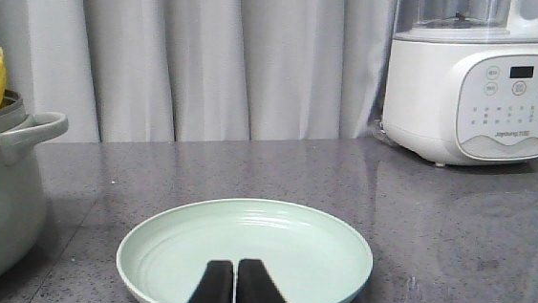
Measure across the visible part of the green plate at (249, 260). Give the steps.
True size ≈ 19.2 cm
Opposite edges: (116, 256), (371, 265)
Size in the image = √((371 - 116)² + (265 - 256)²) = 255 px
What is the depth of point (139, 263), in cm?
38.4
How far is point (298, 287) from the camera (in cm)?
36.0
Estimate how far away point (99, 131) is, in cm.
80.5
